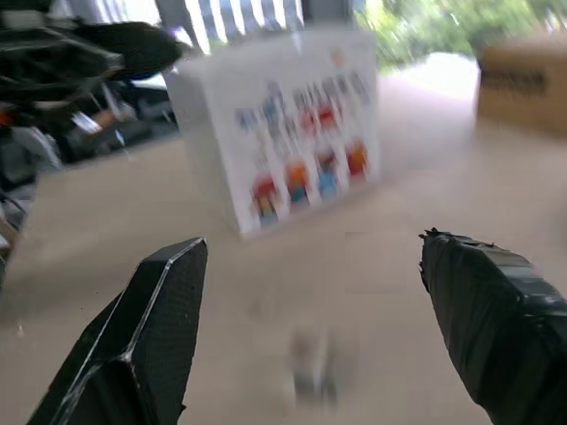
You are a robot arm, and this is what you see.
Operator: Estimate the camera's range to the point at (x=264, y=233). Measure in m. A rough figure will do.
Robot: It's about 0.33 metres away.
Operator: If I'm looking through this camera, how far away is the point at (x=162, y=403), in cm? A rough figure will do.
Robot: About 7 centimetres.
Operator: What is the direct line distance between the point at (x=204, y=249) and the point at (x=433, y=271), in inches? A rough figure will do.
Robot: Estimated: 2 inches.
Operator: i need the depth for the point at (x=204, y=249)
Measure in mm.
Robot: About 102 millimetres from the camera.
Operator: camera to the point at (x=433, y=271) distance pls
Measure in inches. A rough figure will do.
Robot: Depth: 4 inches.
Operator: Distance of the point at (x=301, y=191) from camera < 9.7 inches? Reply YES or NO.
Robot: NO
